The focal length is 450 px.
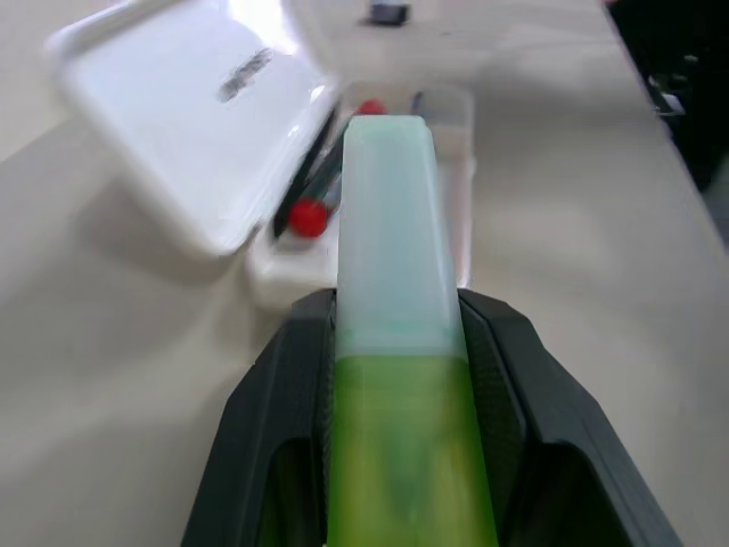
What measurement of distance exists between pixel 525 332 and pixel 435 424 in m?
0.02

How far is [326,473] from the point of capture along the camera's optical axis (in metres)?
0.07

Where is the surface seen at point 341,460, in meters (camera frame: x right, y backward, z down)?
(-0.004, -0.071, 0.030)

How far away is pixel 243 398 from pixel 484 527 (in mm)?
41

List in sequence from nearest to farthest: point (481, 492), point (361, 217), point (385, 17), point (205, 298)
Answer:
point (481, 492), point (361, 217), point (205, 298), point (385, 17)

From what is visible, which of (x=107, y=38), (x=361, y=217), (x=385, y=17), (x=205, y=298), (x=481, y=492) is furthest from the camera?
(x=385, y=17)

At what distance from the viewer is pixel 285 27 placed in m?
0.26

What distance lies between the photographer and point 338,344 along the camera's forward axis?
8.5 cm

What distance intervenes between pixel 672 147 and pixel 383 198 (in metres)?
0.27

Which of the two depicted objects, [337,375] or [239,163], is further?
[239,163]

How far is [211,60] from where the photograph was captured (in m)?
0.19

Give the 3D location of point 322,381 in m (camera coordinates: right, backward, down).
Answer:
(-0.006, -0.069, 0.016)

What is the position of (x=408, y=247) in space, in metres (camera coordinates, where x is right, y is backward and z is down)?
(0.009, -0.096, -0.006)

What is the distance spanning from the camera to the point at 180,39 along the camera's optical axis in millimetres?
178

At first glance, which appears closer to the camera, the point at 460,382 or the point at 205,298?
the point at 460,382

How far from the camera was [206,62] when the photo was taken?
191mm

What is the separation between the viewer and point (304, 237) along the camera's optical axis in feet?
0.68

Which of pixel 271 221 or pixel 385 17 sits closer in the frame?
pixel 271 221

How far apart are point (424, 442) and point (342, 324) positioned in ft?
0.09

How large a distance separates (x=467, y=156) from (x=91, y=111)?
0.556ft

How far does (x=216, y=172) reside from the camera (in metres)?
0.18

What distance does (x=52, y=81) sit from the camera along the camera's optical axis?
128 millimetres

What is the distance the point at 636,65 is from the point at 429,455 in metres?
0.42
